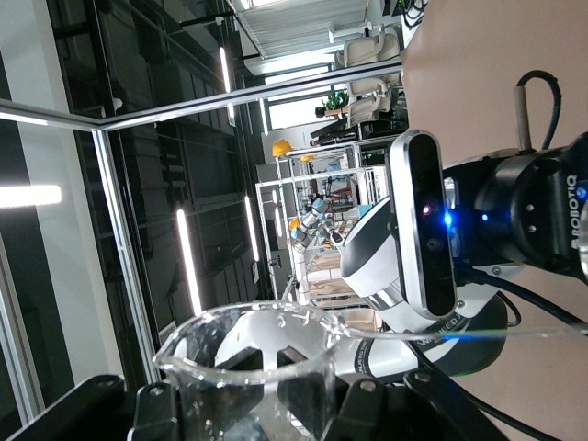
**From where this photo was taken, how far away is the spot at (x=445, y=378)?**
10.1 centimeters.

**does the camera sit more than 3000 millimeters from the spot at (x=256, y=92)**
No.

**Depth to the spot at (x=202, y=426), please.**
8.9 centimeters.

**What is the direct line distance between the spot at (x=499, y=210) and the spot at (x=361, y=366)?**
26.3 centimeters.

